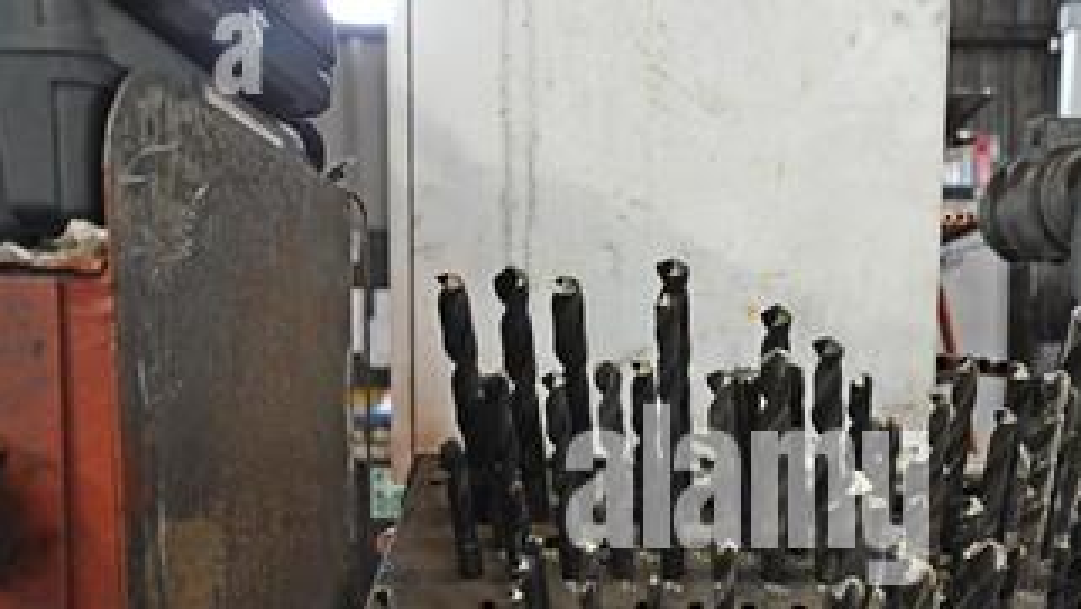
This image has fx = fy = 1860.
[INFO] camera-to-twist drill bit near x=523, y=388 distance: 122cm
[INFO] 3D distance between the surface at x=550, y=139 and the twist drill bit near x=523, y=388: 34cm
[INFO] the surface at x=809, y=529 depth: 122cm
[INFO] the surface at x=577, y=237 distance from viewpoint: 148cm
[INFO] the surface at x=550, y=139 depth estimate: 148cm
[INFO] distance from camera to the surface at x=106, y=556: 80cm
